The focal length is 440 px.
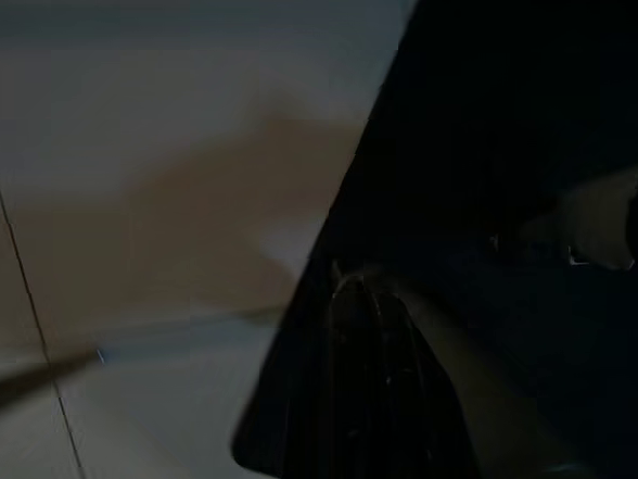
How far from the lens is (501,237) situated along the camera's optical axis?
64.1 centimetres

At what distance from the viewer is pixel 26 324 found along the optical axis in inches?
26.75

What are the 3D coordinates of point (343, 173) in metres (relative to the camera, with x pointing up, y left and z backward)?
(0.096, -0.035, -0.639)

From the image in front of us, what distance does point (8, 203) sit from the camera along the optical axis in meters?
0.674

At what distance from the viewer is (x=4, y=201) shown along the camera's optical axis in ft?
2.211

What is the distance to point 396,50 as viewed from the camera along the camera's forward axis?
61.7cm

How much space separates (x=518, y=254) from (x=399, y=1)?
1.305 ft

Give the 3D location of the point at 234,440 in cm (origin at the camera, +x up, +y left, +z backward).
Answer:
(-31.9, 13.3, -70.3)

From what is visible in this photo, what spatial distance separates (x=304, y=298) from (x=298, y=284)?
23 millimetres

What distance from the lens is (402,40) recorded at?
24.35 inches

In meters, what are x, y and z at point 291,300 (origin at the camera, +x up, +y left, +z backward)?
(-0.091, 0.041, -0.668)

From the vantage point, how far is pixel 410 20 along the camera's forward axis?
0.615 metres

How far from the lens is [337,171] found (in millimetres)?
637

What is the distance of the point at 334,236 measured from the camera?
2.138 feet
